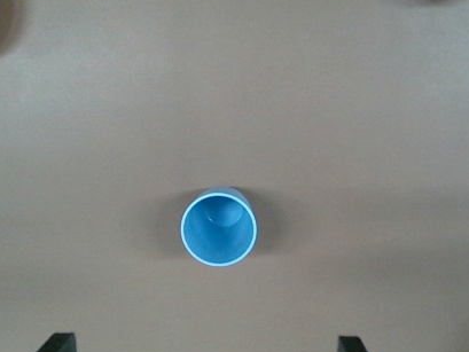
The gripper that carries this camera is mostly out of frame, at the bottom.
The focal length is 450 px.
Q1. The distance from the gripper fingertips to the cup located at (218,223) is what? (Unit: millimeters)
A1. ~398 mm.

